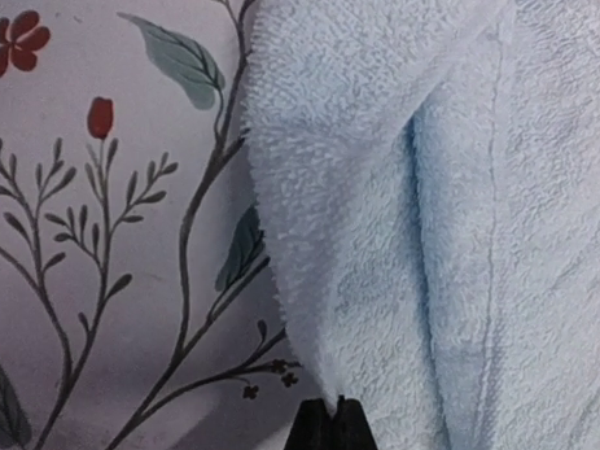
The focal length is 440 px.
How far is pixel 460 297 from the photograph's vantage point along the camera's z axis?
0.386ft

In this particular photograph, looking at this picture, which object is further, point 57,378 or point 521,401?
point 521,401

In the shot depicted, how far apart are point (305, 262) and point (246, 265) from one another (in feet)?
0.047

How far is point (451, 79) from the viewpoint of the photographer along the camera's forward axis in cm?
11.4

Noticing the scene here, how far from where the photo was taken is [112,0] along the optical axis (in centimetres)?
9.1

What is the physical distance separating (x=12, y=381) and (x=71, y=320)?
0.90 inches

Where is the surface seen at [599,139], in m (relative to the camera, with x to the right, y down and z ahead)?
(0.113, -0.031, 0.138)

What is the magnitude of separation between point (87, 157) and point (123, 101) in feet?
0.050

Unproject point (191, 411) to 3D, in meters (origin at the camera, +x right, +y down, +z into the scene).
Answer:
(-0.027, 0.046, 0.101)

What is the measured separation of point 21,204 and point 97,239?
0.020 m

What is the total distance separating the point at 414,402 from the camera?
4.60 inches

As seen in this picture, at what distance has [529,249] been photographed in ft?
0.426

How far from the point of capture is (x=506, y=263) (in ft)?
0.414

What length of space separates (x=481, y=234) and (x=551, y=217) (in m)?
0.034

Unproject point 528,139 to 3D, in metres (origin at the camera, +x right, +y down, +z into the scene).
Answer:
(0.075, -0.027, 0.130)

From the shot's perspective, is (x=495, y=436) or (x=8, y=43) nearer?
(x=8, y=43)

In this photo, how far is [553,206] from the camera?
0.434 feet

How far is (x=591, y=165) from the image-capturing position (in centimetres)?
13.7

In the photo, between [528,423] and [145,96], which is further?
[528,423]

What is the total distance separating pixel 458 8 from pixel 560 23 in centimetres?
5.9

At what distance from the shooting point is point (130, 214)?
95 millimetres
